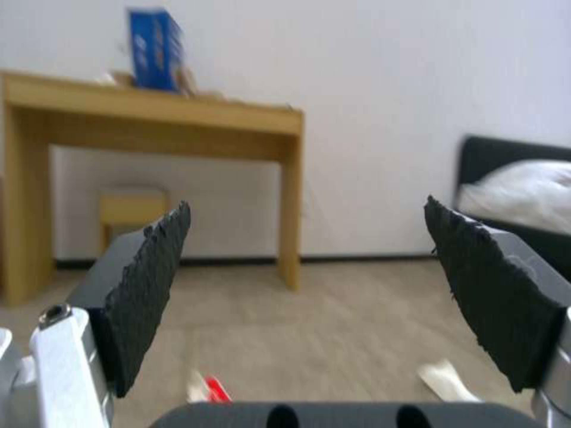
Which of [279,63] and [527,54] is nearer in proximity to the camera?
[279,63]

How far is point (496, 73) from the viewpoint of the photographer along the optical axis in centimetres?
254.5

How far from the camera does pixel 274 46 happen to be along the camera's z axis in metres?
2.003

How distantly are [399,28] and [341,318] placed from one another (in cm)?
179.1

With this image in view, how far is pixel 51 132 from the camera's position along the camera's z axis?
5.191 ft

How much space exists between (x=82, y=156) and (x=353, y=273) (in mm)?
1884

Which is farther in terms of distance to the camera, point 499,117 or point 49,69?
point 499,117

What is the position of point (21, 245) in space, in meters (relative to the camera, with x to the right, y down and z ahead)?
(-1.247, 0.114, 1.354)

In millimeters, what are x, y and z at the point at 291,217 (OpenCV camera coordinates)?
(33, 15, 1724)

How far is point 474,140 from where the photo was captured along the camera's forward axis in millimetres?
2503

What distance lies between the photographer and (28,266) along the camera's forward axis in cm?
141.8

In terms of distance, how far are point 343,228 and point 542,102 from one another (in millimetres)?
2184

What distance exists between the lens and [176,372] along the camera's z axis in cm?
98.8

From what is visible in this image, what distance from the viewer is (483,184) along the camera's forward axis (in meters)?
2.459

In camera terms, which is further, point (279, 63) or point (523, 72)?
point (523, 72)

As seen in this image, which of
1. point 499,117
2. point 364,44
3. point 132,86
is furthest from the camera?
point 499,117

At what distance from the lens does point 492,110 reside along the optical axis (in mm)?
2572

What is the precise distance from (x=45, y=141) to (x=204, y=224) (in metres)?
0.937

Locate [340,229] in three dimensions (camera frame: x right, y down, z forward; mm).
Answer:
(426, 93, 2274)

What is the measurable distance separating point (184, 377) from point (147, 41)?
1.290 meters

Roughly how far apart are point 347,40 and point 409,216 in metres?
1.179

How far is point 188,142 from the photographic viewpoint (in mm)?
1794

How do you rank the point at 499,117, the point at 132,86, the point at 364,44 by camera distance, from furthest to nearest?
the point at 499,117 → the point at 364,44 → the point at 132,86
